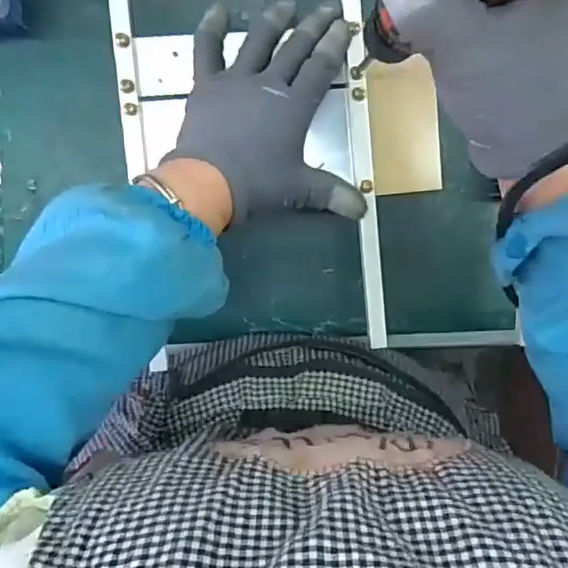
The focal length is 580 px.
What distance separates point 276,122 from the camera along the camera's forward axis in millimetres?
373

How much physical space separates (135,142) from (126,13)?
0.284ft

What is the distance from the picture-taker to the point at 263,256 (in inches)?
18.80

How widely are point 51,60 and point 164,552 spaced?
397 millimetres

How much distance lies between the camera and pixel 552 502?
0.726 ft

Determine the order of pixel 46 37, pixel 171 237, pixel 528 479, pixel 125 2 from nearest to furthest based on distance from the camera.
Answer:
pixel 528 479 → pixel 171 237 → pixel 125 2 → pixel 46 37

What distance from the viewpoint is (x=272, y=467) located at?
238mm

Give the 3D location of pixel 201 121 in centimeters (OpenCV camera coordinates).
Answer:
(-5.3, -10.6, 37.4)

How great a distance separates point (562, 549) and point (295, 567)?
93 millimetres

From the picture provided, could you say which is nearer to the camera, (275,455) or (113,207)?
(275,455)

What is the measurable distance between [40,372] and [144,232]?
0.263ft

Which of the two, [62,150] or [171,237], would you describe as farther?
[62,150]

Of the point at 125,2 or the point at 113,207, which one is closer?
the point at 113,207

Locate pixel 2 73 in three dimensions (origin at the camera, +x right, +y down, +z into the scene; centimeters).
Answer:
(-21.8, -16.4, 45.2)

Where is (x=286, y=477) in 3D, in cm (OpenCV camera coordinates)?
(0.1, 7.5, 23.2)

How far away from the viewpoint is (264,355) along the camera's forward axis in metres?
0.403

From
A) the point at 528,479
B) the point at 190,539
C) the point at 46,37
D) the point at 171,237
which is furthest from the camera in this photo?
the point at 46,37

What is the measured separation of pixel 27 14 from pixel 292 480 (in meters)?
0.404

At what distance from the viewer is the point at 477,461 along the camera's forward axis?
244mm

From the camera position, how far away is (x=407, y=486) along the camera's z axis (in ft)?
0.738

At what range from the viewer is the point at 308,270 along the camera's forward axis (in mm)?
487

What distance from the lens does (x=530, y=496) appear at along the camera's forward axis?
222 millimetres

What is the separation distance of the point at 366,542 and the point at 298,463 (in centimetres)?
5.4
